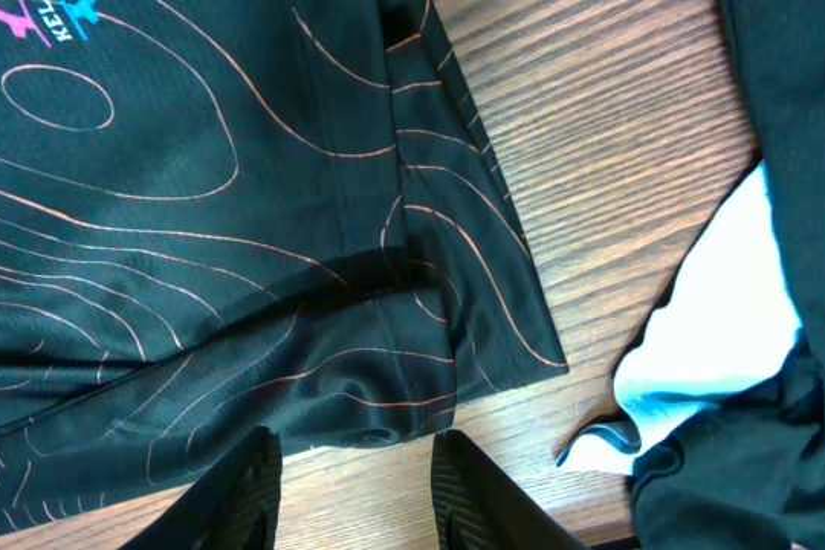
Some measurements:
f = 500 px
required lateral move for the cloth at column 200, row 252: Left
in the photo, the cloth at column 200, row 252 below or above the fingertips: Above
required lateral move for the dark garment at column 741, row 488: Right
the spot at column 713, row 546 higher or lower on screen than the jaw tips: Lower
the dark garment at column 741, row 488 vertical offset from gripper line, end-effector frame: 10.3 cm down
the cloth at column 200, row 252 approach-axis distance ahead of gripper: 7.0 cm
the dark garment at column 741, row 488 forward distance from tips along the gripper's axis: 8.5 cm
